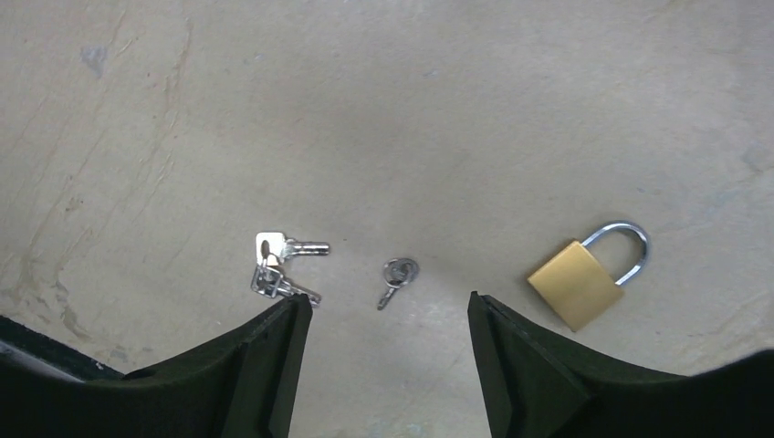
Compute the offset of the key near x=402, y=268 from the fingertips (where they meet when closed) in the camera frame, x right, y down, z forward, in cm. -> (0.6, -0.2, 6.6)
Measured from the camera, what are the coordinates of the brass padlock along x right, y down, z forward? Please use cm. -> (8.8, 3.0, 19.1)
